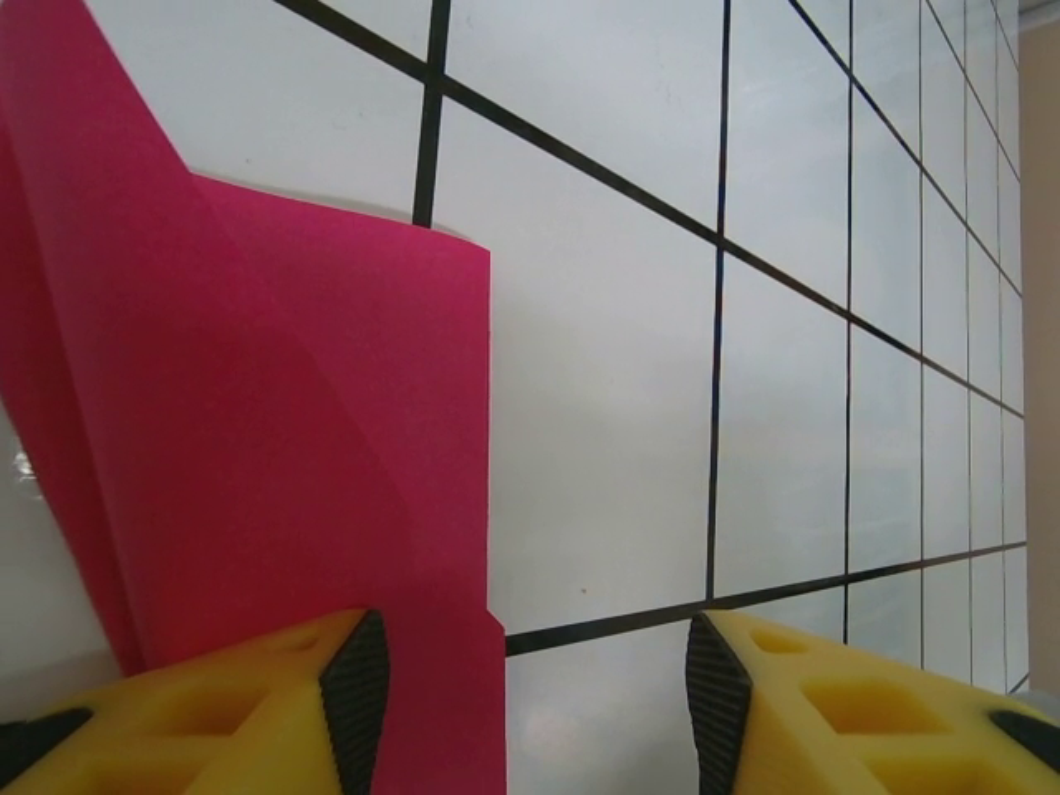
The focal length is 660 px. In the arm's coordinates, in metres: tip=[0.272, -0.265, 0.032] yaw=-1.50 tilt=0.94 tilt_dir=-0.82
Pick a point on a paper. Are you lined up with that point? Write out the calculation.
Paper: at (282, 414)
Where the gripper would land if lowered vertically: (441, 613)
Error right in the picture ≈ -0.028 m
Error up in the picture ≈ 0.032 m
Picture right, in the arm's axes = (cos(yaw), sin(yaw)) = (cos(-1.50), sin(-1.50)) = (0.071, -0.997)
Picture up, in the arm's axes = (-sin(yaw), cos(yaw)) = (0.997, 0.071)
Move = error right × picture right + error up × picture up = -0.028 × (0.071, -0.997) + 0.032 × (0.997, 0.071) = (0.030, 0.030) m
New position = tip + move = (0.272, -0.265) + (0.030, 0.030) = (0.302, -0.235) m
Distance to move = √(0.030² + 0.030²) = 0.042 m
Lined up (within 0.02 m)? 0.042 ≥ 0.02, so no
